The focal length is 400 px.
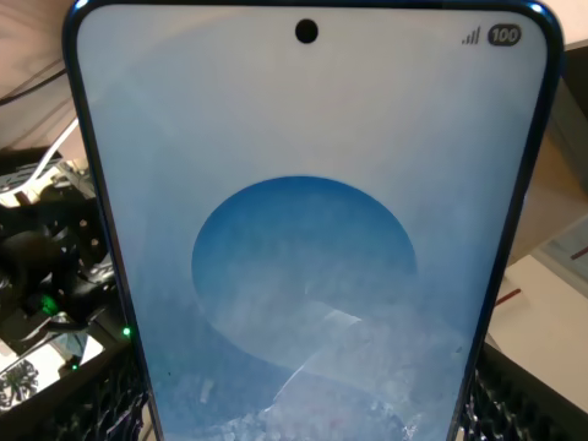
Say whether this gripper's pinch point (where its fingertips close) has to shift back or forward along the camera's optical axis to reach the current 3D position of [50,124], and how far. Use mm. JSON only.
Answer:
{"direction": "forward", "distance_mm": 447}

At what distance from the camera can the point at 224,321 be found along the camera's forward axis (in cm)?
8.5

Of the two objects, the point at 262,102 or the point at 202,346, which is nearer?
the point at 262,102

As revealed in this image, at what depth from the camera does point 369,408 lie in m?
0.091

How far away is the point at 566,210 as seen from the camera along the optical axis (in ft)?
3.050

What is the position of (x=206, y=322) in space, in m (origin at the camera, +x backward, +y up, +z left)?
(-0.085, -0.022, 0.018)

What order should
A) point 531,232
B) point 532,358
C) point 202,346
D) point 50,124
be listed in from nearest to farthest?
point 202,346
point 50,124
point 531,232
point 532,358

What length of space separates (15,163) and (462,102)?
0.615m

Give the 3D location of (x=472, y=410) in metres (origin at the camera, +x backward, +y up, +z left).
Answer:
(-0.086, -0.042, -0.039)

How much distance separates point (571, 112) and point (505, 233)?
1046mm

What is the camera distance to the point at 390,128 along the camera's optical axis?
6.6cm

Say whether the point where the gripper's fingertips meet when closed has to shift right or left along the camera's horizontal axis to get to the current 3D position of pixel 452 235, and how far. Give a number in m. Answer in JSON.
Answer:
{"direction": "right", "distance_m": 0.027}

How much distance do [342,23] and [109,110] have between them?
4.2cm

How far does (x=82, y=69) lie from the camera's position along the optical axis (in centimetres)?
6.7

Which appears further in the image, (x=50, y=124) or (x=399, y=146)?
(x=50, y=124)

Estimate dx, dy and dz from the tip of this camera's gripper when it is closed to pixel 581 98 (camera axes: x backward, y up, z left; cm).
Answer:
(-74.2, 30.0, -62.4)

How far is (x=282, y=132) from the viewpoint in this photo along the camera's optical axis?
0.224ft

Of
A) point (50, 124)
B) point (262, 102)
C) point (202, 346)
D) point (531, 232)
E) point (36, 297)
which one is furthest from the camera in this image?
point (531, 232)

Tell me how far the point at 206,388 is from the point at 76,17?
0.077m

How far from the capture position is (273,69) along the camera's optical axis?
0.210 ft

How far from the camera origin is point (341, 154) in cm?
6.9

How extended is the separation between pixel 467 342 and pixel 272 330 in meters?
0.041

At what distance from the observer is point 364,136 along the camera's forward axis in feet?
0.221

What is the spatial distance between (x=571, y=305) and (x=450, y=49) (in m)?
2.833

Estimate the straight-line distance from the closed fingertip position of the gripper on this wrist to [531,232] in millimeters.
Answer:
1028

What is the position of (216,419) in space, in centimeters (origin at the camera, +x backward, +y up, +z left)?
(-9.5, -4.7, 1.8)

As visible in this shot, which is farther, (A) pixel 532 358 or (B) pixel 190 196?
(A) pixel 532 358
